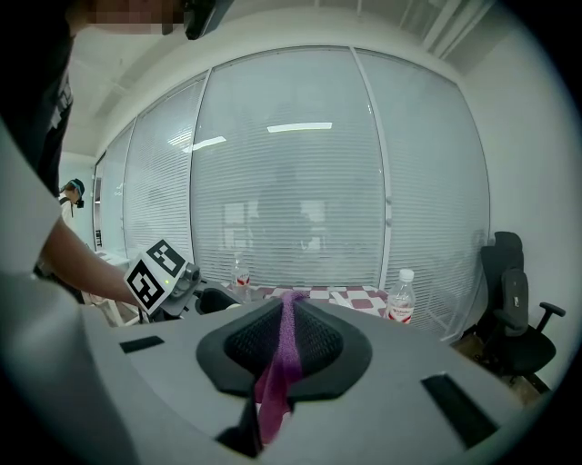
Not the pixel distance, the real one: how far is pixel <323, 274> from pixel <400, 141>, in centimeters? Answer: 83.7 centimeters
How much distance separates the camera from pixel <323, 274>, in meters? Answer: 0.673 meters
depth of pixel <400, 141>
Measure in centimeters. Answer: 53.7 centimeters
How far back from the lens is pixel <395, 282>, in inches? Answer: 23.6 inches
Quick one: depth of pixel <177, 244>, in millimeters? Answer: 777 millimeters
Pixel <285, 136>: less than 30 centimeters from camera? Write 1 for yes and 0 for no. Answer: 0
